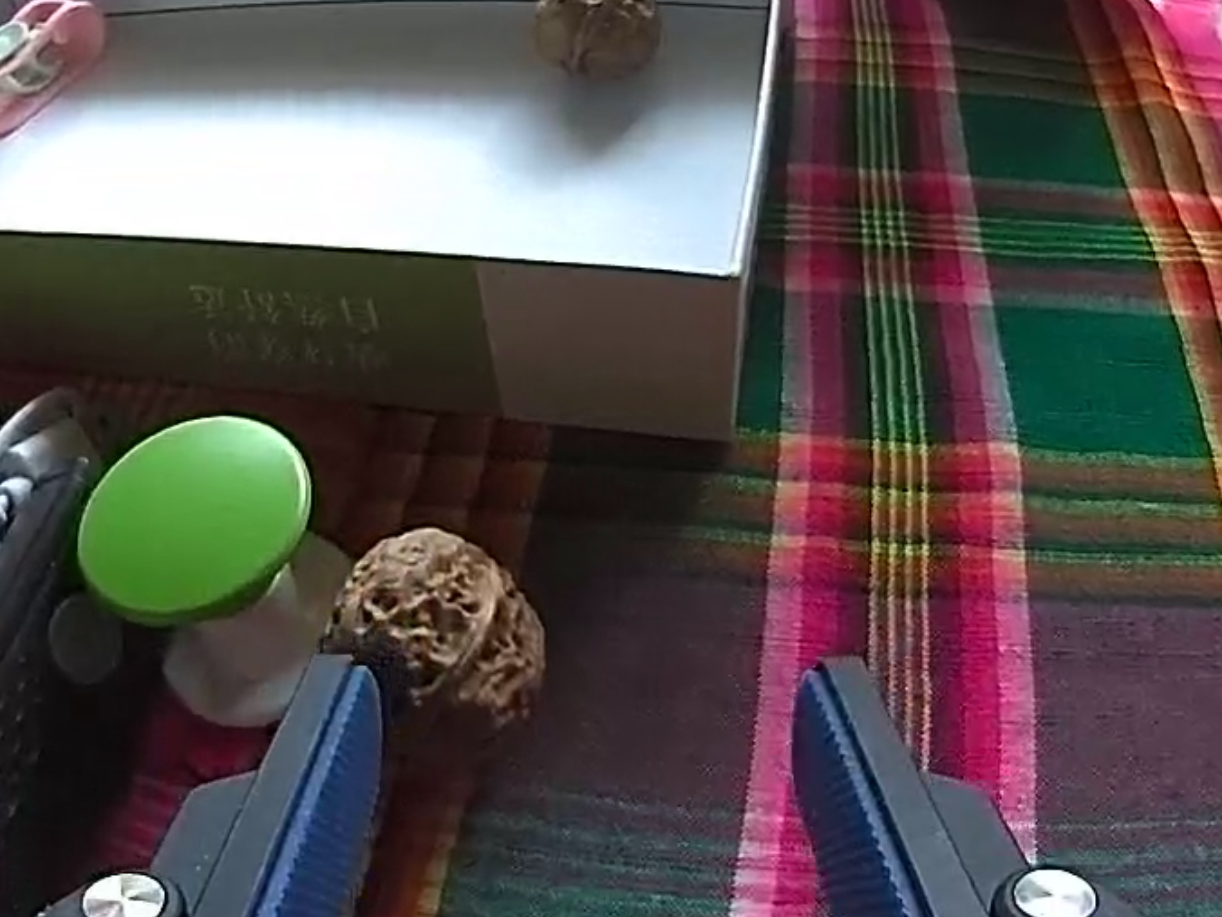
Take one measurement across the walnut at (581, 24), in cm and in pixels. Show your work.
Physical span: about 2.8 cm
Opposite edges: (534, 24), (660, 24)
Span in pixels = 660 - 534 = 126 px
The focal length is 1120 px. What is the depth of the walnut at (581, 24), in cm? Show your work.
Distance from the camera = focal length * physical span / span in pixels = 1120 * 2.8 / 126 = 24.9 cm
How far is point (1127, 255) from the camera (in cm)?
20.0
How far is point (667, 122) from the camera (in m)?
0.235
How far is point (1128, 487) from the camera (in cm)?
16.3
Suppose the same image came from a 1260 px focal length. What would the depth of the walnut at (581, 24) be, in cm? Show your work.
Distance from the camera = focal length * physical span / span in pixels = 1260 * 2.8 / 126 = 28.0 cm
